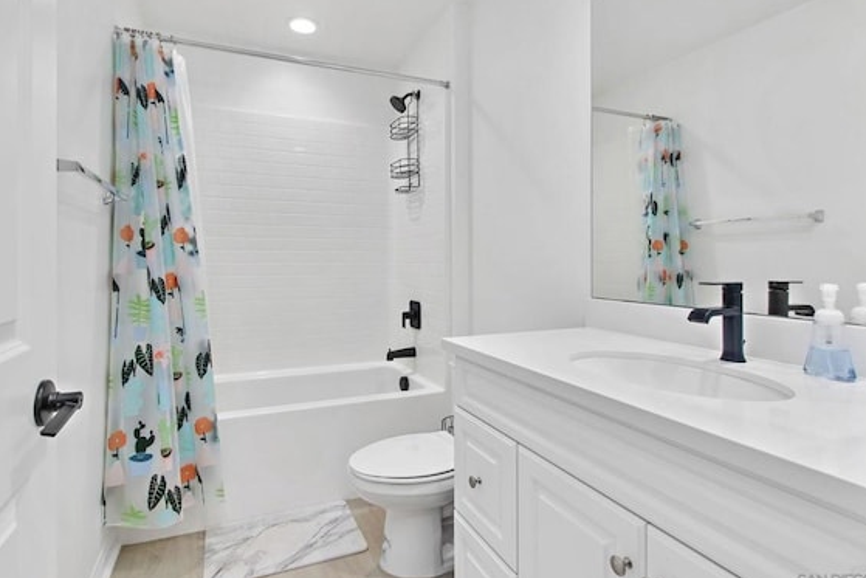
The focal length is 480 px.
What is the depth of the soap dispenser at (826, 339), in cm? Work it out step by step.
Endpoints: (837, 285), (817, 377)
Real size ≈ 18.2 cm
Size in the image = √((837 − 817)² + (377 − 285)²) = 94 px
Distance = focal length × real size / size in the image = 480 × 18.2 / 94 = 92.9 cm
